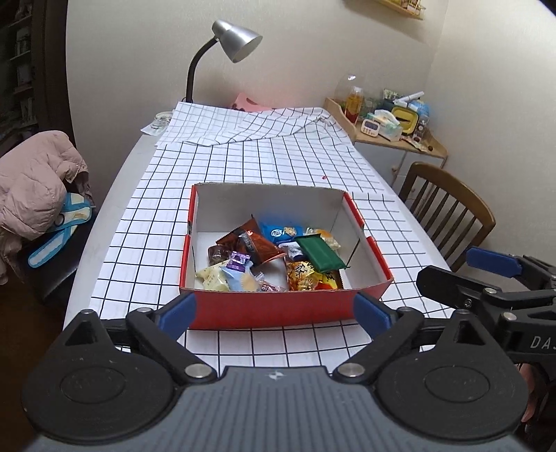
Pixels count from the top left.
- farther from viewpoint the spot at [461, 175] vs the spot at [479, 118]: The spot at [461, 175].
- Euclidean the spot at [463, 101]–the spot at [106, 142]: 177 centimetres.
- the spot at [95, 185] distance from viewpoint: 116 centimetres.
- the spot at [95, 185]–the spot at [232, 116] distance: 87 centimetres.
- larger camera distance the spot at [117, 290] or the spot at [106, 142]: The spot at [106, 142].
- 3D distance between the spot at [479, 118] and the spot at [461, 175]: 31 centimetres.
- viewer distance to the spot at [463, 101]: 92 centimetres.
